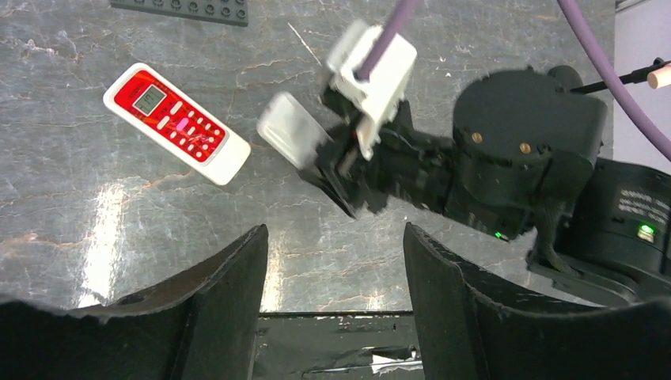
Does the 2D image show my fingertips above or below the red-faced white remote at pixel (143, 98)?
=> In the 2D image, the fingertips are below the red-faced white remote at pixel (143, 98).
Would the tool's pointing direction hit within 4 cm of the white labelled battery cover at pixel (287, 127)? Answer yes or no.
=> no
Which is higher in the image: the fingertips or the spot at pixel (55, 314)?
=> In the image, the fingertips appear higher than the spot at pixel (55, 314).
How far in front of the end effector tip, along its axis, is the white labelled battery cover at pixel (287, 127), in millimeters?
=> That'd be 167 mm.
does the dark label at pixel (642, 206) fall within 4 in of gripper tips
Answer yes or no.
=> no
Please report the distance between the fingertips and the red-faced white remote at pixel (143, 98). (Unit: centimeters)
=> Approximately 26.6 cm.
